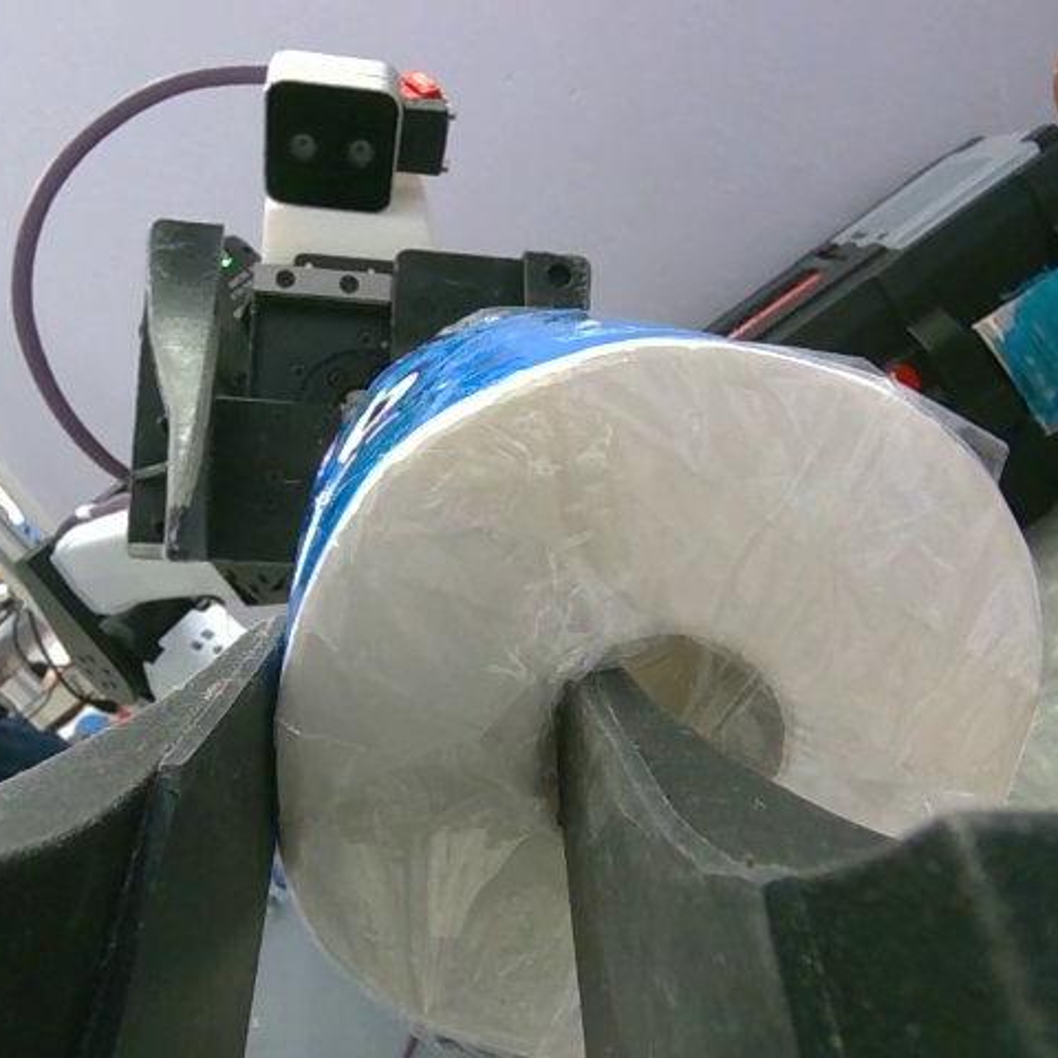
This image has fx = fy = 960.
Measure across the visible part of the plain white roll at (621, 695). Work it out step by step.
True span ≈ 10.0 cm
Edges: (287, 644), (1017, 756)
Span in the image = √((1017 - 287)² + (756 - 644)²) = 739 px
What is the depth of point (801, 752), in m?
0.128
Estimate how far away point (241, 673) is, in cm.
11.8
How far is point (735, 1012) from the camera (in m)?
0.057
